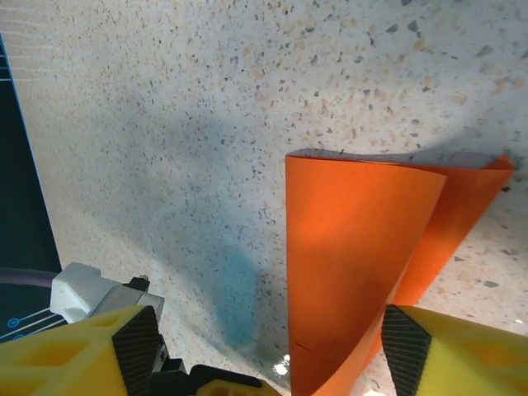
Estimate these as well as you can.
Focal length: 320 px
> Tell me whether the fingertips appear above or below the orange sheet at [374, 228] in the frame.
below
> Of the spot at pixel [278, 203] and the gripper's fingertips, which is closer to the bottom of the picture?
the gripper's fingertips
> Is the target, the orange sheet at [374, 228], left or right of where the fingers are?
right
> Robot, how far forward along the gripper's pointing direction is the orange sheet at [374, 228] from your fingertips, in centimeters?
3.8 cm
